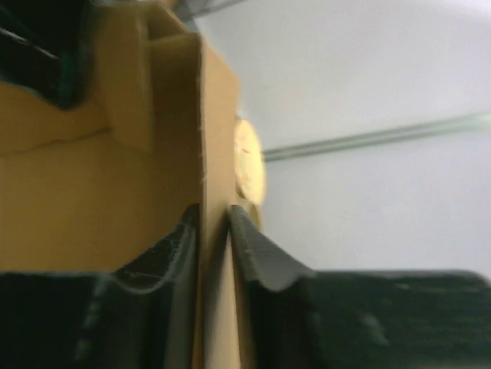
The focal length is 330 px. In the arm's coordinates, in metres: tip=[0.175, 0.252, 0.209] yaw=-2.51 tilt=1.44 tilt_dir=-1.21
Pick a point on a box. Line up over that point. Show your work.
Box: pixel (56, 190)
Going straight down, the gripper lands at: (20, 239)
Offset right in the image ≈ 0.000 m
Offset up in the image ≈ 0.027 m
Image right, in the arm's axes = (cos(yaw), sin(yaw)) = (cos(-2.51), sin(-2.51)) = (-0.807, -0.590)
Image up, in the arm's axes = (-sin(yaw), cos(yaw)) = (0.590, -0.807)
Move = offset right * image right + offset up * image up = 0.000 * (-0.807, -0.590) + 0.027 * (0.590, -0.807) = (0.016, -0.022) m
Goal = tip + move = (0.175, 0.252) + (0.016, -0.022) = (0.191, 0.230) m
Length of the move = sqrt(0.016^2 + (-0.022)^2) = 0.027 m
Lined up before moving (within 0.02 m)? 0.027 >= 0.02, so no
